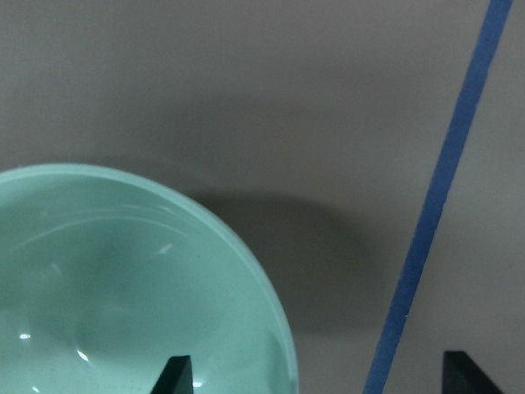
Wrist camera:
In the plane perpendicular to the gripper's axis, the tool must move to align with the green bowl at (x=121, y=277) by 8.8 cm to the left and 2.4 cm up.
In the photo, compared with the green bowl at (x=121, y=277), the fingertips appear lower.
